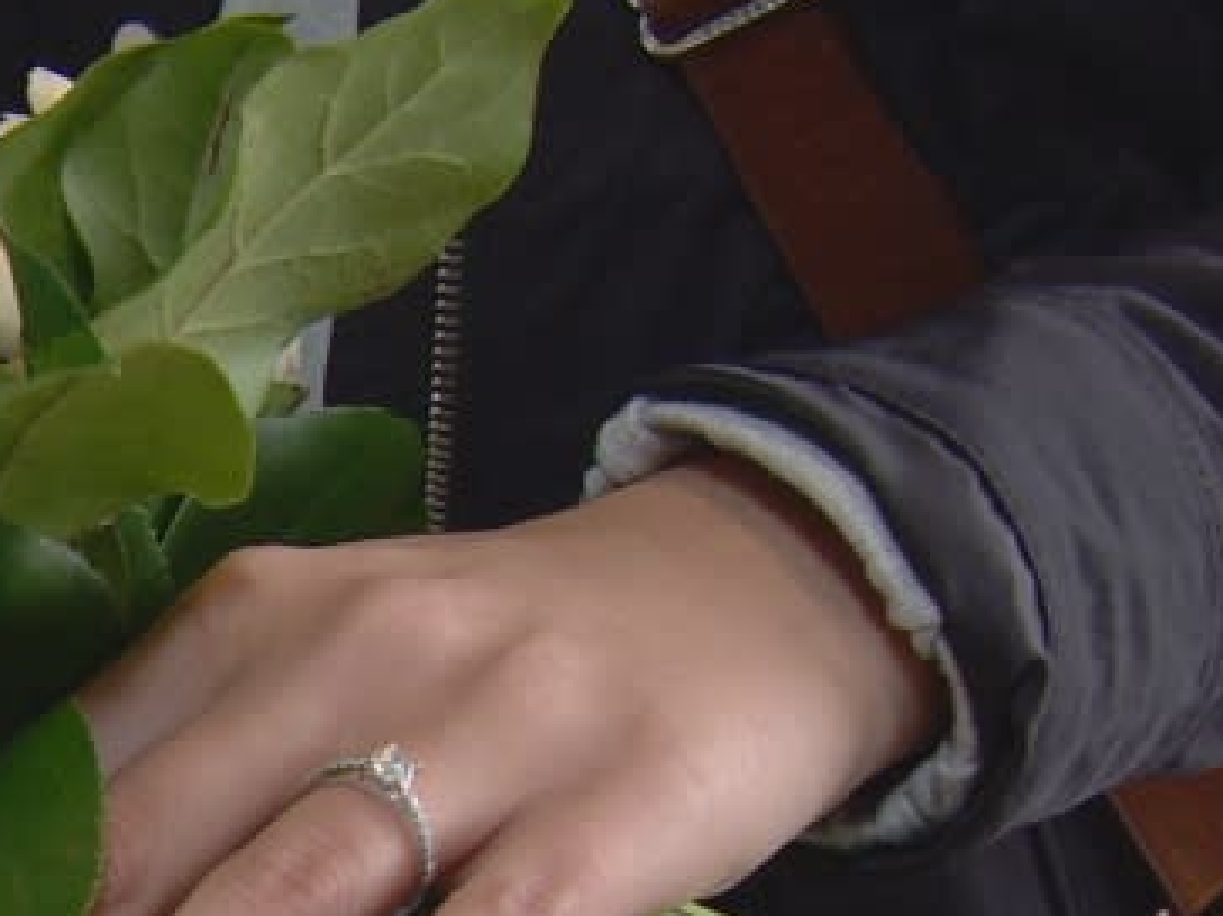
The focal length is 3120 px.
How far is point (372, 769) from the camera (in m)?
0.45
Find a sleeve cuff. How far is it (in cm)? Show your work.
Location: (877, 560)
Edge pixels: (699, 405), (965, 803)
Size in the image = √((965 − 699)² + (803 − 405)²) = 479 px
Real size ≈ 7.7 cm
Distance from the camera = focal length × real size / size in the image = 3120 × 7.7 / 479 = 50.2 cm
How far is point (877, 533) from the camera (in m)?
0.49
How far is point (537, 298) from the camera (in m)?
0.73
